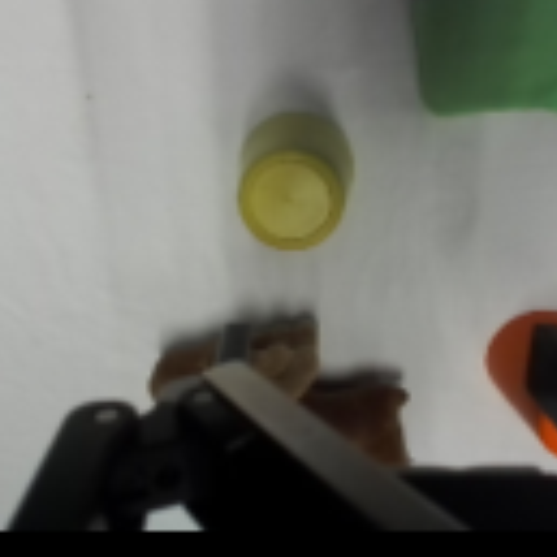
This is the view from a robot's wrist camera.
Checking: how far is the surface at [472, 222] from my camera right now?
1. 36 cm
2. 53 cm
1
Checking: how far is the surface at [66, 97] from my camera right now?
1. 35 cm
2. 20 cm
1
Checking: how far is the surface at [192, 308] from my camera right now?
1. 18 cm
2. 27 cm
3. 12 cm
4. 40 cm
4
